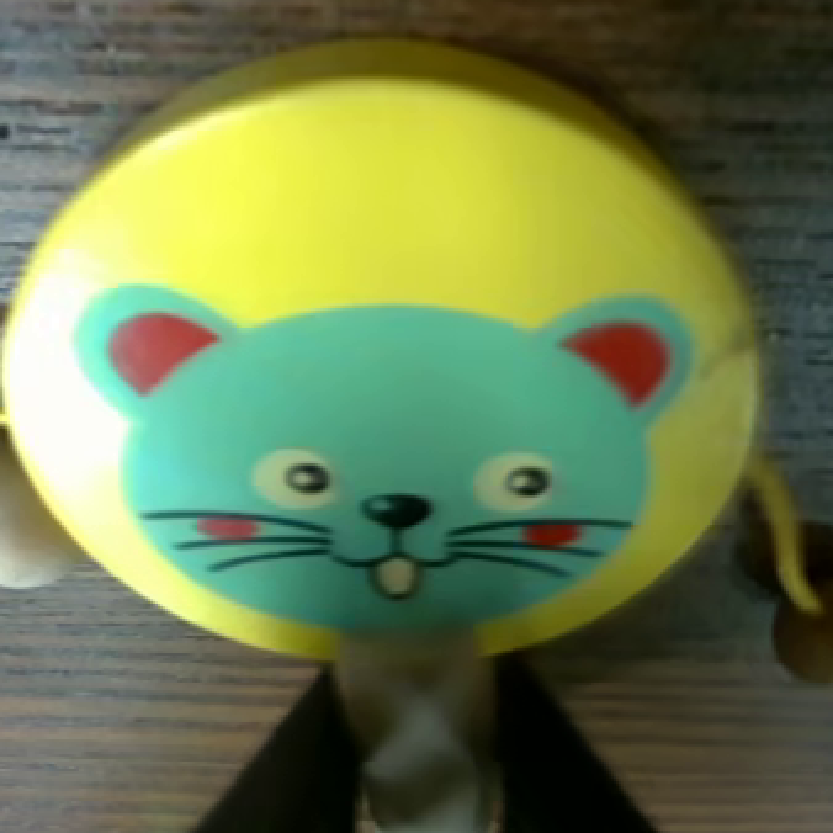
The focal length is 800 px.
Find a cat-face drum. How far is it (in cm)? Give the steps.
Position in the image: (380, 353)
Opposite edges: (2, 358), (751, 337)
Size in pixels = √((751 − 2)² + (358 − 337)²) = 749 px
Real size ≈ 4.5 cm
Distance from the camera = focal length × real size / size in pixels = 800 × 4.5 / 749 = 4.8 cm
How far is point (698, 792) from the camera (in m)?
0.121
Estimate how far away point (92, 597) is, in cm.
8.2
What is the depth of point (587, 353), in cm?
4.7
